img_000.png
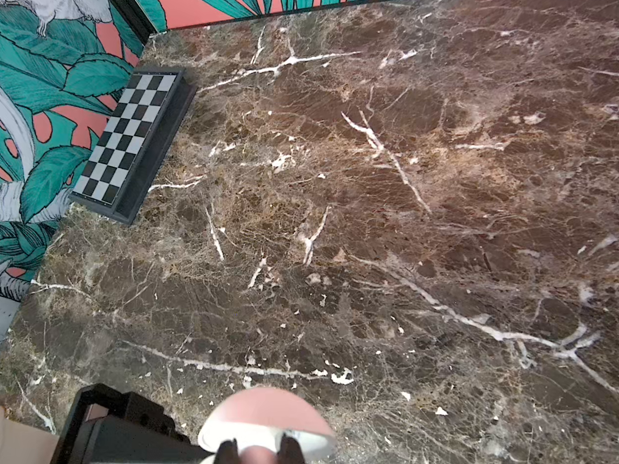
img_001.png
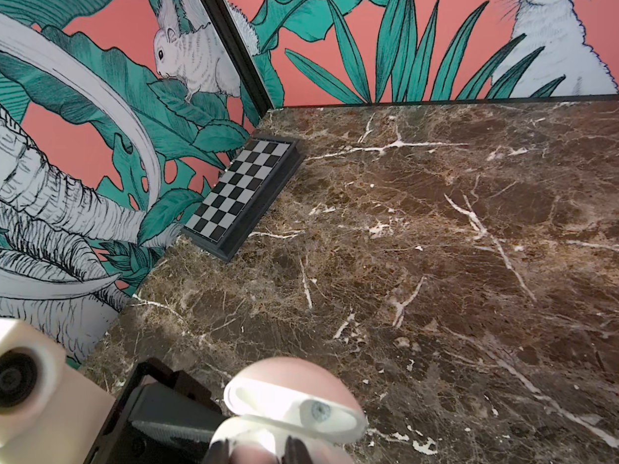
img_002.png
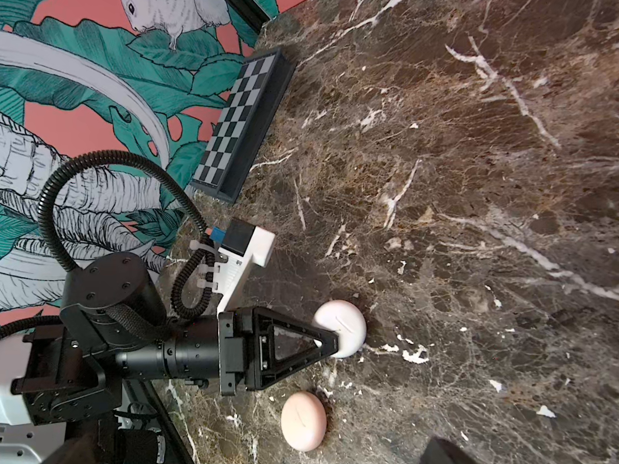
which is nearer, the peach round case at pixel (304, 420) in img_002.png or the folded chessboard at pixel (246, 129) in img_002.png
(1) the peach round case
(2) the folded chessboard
(1)
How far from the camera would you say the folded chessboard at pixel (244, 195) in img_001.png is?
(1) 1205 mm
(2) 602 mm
(2)
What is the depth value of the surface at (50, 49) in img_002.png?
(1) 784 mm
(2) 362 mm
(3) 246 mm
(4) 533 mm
(4)
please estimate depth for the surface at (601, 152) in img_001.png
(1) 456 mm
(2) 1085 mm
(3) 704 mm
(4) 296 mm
(1)
